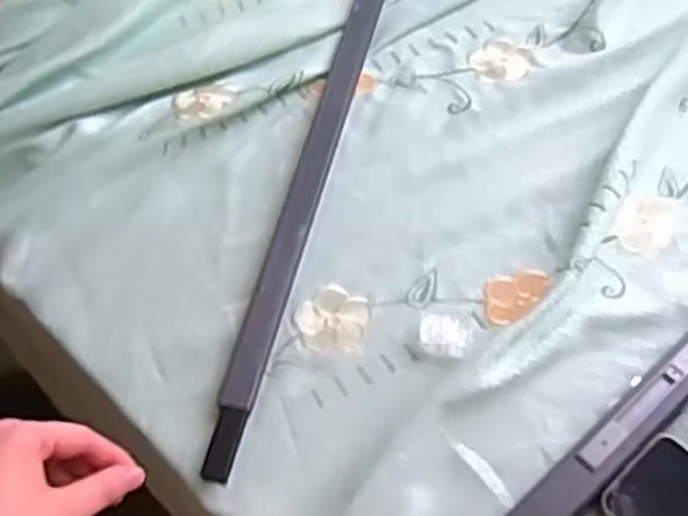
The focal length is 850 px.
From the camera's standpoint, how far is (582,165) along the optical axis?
0.742m

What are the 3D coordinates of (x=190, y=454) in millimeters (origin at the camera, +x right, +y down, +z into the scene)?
(-112, 144, 623)

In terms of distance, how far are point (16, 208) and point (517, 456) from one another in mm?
472

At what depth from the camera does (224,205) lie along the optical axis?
752 millimetres

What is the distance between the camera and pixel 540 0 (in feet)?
2.796

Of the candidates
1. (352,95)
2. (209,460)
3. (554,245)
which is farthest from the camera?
(352,95)

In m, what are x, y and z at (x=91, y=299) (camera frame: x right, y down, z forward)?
(-0.205, 0.034, 0.704)

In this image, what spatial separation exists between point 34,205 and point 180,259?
0.139 meters

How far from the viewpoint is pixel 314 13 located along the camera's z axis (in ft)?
2.864

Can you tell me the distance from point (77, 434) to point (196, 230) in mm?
261

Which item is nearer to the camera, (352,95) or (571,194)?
(571,194)

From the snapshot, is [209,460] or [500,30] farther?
[500,30]

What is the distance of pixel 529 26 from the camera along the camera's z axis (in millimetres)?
835

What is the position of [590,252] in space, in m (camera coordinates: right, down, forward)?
(0.194, -0.004, 0.659)

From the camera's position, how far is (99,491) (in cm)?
50.3

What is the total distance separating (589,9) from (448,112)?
7.51 inches

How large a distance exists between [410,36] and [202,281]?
1.067 ft

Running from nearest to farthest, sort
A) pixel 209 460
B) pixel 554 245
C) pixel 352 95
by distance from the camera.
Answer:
pixel 209 460 → pixel 554 245 → pixel 352 95

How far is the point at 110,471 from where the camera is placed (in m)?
0.516

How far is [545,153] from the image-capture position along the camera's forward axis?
0.755 m

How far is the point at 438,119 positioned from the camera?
0.784m

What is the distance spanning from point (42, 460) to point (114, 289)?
0.762 feet

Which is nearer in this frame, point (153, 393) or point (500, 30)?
point (153, 393)
